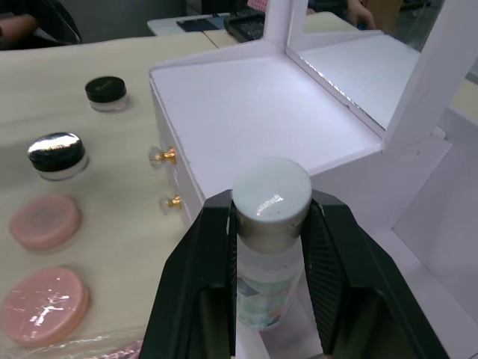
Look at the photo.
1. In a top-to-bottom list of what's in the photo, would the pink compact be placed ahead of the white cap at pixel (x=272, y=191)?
no
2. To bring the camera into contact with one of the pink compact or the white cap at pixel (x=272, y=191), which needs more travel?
the pink compact
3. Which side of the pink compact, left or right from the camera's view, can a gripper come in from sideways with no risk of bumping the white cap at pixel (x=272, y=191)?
left
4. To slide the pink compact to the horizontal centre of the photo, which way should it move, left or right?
right
